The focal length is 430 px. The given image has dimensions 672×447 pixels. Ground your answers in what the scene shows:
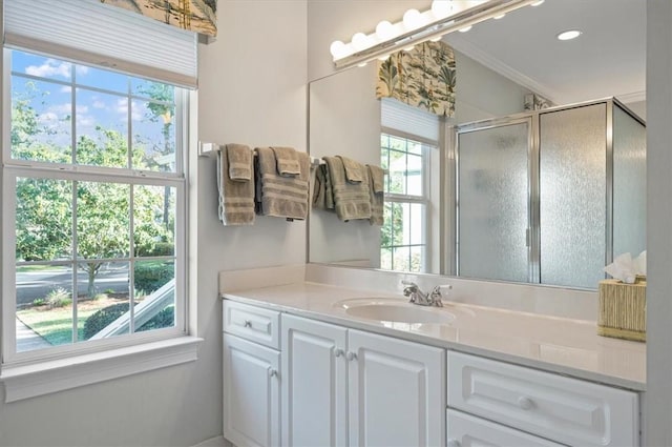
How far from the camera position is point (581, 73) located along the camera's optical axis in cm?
148

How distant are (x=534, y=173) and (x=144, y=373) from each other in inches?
69.1

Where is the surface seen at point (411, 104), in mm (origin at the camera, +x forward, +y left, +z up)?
(2002, -347, 549)

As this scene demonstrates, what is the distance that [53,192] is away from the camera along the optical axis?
1670 millimetres

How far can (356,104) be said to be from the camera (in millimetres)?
2211

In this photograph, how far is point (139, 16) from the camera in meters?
1.78

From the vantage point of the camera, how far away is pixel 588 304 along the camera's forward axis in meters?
1.44

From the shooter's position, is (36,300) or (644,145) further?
(36,300)

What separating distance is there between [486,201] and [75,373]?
1708 mm

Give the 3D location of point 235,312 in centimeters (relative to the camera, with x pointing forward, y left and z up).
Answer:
(196, 45, -40)

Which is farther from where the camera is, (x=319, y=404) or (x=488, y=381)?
(x=319, y=404)

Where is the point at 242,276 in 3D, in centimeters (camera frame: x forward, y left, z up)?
(212, 46, -26)

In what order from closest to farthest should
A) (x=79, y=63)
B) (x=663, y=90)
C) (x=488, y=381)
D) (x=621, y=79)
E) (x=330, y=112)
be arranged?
(x=663, y=90) < (x=488, y=381) < (x=621, y=79) < (x=79, y=63) < (x=330, y=112)

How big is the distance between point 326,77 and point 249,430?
1777 millimetres

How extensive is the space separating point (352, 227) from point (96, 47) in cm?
136

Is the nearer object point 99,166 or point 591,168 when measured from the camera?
point 591,168

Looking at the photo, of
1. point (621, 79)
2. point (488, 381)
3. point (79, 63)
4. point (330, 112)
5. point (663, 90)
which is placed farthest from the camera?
point (330, 112)

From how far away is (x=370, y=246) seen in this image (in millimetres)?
2156

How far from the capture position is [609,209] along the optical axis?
140 centimetres

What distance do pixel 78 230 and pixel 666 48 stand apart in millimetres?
1907

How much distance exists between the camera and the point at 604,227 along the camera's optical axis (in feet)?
4.64

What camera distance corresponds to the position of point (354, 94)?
2221 mm

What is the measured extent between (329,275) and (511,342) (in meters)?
1.22
